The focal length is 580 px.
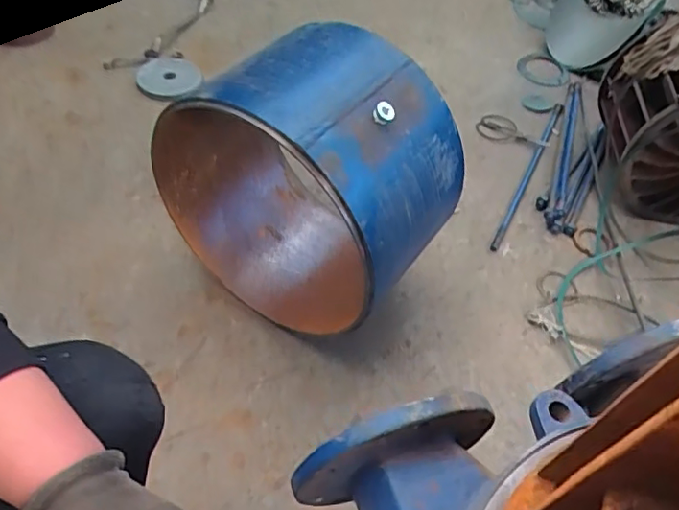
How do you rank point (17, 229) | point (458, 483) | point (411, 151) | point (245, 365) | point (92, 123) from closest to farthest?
point (458, 483) → point (411, 151) → point (245, 365) → point (17, 229) → point (92, 123)

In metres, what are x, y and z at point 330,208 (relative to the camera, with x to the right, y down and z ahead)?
(-0.018, -0.091, 1.123)

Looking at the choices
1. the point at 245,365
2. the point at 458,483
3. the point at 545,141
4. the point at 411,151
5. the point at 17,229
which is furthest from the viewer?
the point at 545,141

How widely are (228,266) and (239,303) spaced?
0.311 feet

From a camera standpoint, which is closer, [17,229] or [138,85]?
[17,229]

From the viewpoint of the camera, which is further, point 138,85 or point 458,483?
point 138,85

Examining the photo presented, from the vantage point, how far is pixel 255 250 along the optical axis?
1.027 m

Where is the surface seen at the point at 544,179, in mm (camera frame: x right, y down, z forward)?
(462, -170, 1303)

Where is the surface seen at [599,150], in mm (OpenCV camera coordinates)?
(633, -255, 1403)

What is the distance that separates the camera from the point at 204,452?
0.831 meters

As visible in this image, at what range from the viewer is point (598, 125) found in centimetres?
143.5

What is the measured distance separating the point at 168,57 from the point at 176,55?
37 millimetres

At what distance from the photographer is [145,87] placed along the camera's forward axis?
1338 mm

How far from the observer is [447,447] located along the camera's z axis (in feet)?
1.615

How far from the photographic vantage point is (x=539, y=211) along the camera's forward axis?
1.217 m

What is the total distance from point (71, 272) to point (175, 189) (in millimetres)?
245

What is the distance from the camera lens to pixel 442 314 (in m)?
1.030

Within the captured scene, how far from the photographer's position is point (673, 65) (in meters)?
1.188

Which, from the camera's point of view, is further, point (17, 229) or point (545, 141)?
point (545, 141)

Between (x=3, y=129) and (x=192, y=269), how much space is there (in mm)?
544

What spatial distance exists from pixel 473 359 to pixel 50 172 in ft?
2.934

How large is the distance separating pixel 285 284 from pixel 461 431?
0.579 m

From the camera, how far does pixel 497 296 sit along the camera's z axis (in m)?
1.080
